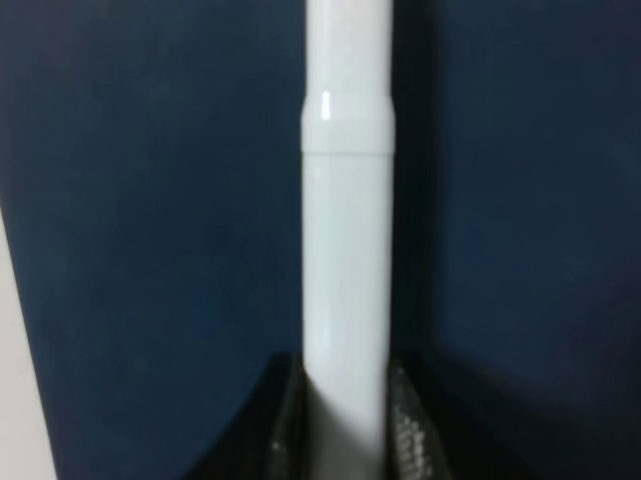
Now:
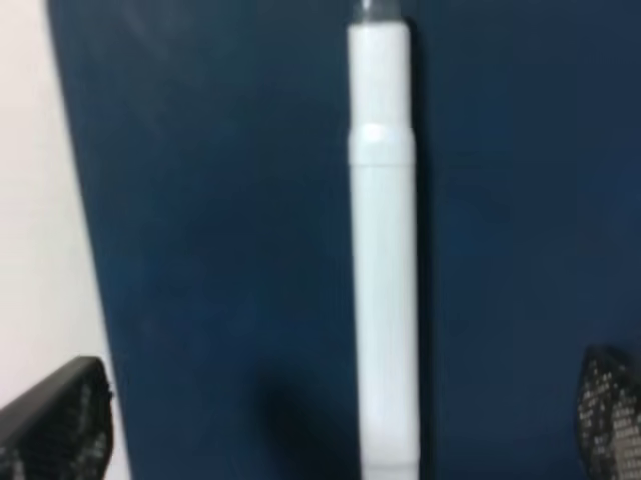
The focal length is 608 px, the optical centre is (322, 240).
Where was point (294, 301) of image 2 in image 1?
[259, 306]
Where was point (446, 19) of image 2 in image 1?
out of view
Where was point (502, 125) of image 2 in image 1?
[515, 95]
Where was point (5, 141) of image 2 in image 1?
out of view
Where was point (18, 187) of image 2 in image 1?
out of view
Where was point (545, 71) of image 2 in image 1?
[571, 28]
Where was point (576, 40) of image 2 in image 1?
out of view
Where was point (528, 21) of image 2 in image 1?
out of view
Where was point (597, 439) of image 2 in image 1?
out of view
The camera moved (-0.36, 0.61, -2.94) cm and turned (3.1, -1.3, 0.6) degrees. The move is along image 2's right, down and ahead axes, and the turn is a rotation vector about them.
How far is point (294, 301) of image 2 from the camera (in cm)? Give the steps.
Match in image 1: (259, 306)
Lens distortion: small
Without the rotation = (259, 306) rotated by (-3.1, 1.3, -0.6) degrees = (273, 340)
Parallax in y = 340 - 301 = 39 px
Pixels from centre = 340 - 240 = 100 px
Depth = (focal length × move down - pixels from centre × move ahead) / parallax = (608 × 0.61 - 100 × (-2.94)) / 39 = (370.88 - (-294)) / 39 = 664.88 / 39 = 17.0 cm
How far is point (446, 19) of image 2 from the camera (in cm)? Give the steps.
Match in image 1: out of view, so can't triangulate
Depth by eye ≈ 15.1 cm
